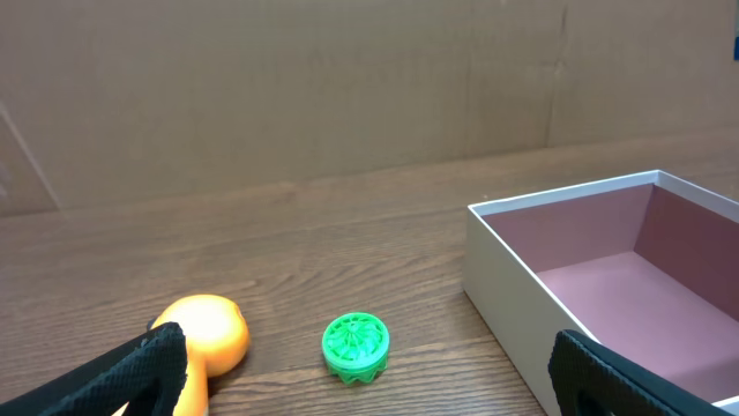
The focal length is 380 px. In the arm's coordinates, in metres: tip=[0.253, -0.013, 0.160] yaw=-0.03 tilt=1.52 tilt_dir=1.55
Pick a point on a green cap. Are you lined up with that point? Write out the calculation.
Green cap: at (355, 335)
Spot straight below the gripper: below the picture
Error right in the picture ~ -0.023 m
Error up in the picture ~ 0.135 m
Picture right, in the arm's axes = (cos(yaw), sin(yaw)) = (cos(-0.03), sin(-0.03)) = (1.000, -0.030)
Picture up, in the arm's axes = (-sin(yaw), cos(yaw)) = (0.030, 1.000)
Move = error right * picture right + error up * picture up = -0.023 * (1.000, -0.030) + 0.135 * (0.030, 1.000) = (-0.019, 0.136) m
Target = tip + move = (0.253, -0.013) + (-0.019, 0.136) = (0.234, 0.123) m
Length of the move = sqrt((-0.019)**2 + 0.136**2) = 0.137 m
Lined up (within 0.02 m)? 0.137 >= 0.02, so no
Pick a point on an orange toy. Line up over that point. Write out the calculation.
Orange toy: at (206, 313)
Spot straight below the gripper: below the picture
Error right in the picture ~ -0.129 m
Error up in the picture ~ 0.133 m
Picture right, in the arm's axes = (cos(yaw), sin(yaw)) = (cos(-0.03), sin(-0.03)) = (1.000, -0.030)
Picture up, in the arm's axes = (-sin(yaw), cos(yaw)) = (0.030, 1.000)
Move = error right * picture right + error up * picture up = -0.129 * (1.000, -0.030) + 0.133 * (0.030, 1.000) = (-0.125, 0.137) m
Target = tip + move = (0.253, -0.013) + (-0.125, 0.137) = (0.128, 0.124) m
Length of the move = sqrt((-0.125)**2 + 0.137**2) = 0.185 m
Lined up before the move (within 0.02 m)? 0.185 >= 0.02, so no
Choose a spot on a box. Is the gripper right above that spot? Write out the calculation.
Box: at (602, 259)
Spot straight below the gripper: below the picture
Error right in the picture ~ 0.219 m
Error up in the picture ~ 0.238 m
Picture right, in the arm's axes = (cos(yaw), sin(yaw)) = (cos(-0.03), sin(-0.03)) = (1.000, -0.030)
Picture up, in the arm's axes = (-sin(yaw), cos(yaw)) = (0.030, 1.000)
Move = error right * picture right + error up * picture up = 0.219 * (1.000, -0.030) + 0.238 * (0.030, 1.000) = (0.226, 0.231) m
Target = tip + move = (0.253, -0.013) + (0.226, 0.231) = (0.479, 0.218) m
Length of the move = sqrt(0.226**2 + 0.231**2) = 0.323 m
Lined up (within 0.02 m)? 0.323 >= 0.02, so no
